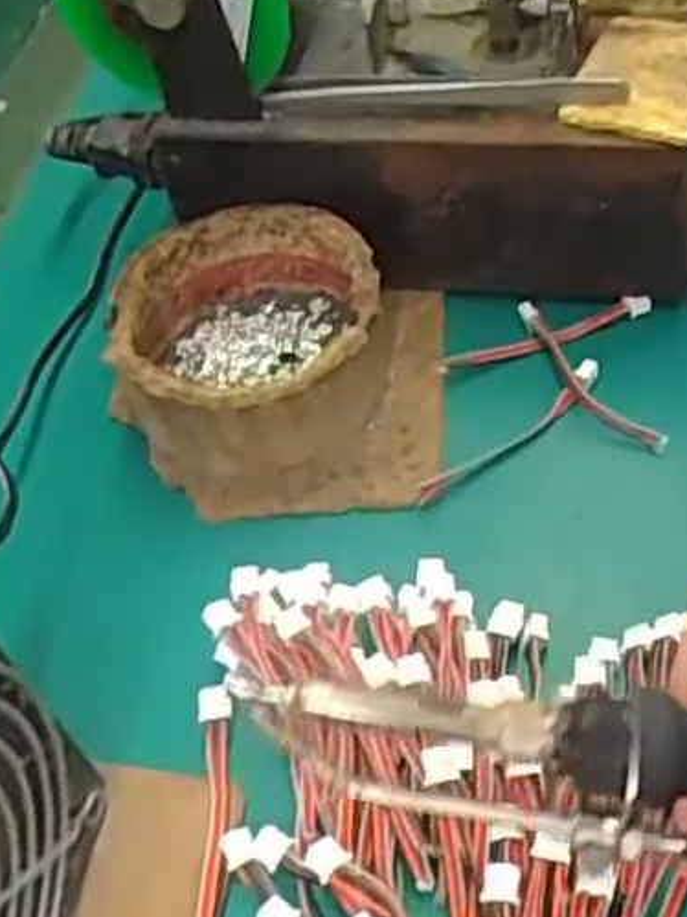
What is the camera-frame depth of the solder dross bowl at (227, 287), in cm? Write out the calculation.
Edges: (113, 307), (379, 307)
Physical size across the line of sight ≈ 8.5 cm
Apparent size = 379 − 113 = 266 px
Focal length ≈ 1090 px
Depth = focal length × physical size / apparent size = 1090 × 8.5 / 266 = 34.8 cm
